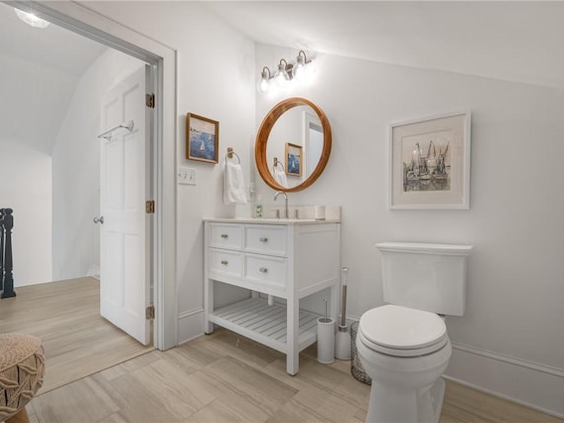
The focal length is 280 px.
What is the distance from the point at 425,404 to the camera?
112cm

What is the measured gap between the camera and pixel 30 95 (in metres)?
3.18

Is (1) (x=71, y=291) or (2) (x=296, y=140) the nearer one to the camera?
(2) (x=296, y=140)

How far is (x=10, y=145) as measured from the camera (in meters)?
3.11

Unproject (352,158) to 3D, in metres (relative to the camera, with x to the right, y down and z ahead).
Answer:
(0.49, -0.36, 1.90)

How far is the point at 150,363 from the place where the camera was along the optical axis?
1711 mm

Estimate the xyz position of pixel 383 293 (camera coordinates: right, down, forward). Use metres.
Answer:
(0.58, 0.46, 1.55)

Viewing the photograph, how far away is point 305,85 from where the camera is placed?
214cm

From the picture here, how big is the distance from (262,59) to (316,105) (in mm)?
783

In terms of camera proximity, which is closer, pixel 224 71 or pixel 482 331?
pixel 482 331

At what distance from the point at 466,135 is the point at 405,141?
316 millimetres

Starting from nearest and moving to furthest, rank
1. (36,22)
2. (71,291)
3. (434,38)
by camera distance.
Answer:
(434,38) < (36,22) < (71,291)

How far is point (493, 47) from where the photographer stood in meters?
1.36

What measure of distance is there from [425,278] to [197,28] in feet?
7.32

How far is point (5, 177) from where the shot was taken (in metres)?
3.08

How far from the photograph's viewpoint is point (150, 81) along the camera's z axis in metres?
1.91

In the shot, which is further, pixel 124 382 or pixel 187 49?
pixel 187 49

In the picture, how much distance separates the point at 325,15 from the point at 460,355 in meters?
2.13

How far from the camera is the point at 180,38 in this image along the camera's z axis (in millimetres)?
1932

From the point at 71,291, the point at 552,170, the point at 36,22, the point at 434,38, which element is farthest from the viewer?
the point at 71,291

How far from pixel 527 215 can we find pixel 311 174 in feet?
4.19

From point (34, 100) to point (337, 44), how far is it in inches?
135

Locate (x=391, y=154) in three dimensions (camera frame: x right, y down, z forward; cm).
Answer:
(69, -36, 171)
